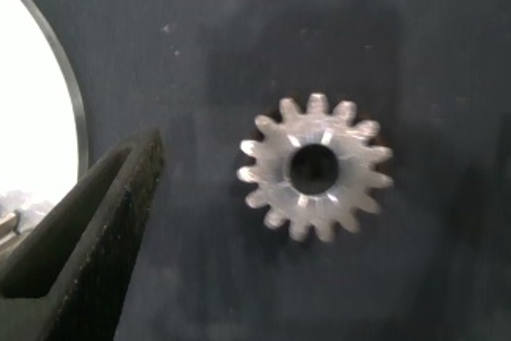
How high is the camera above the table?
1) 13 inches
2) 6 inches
2)
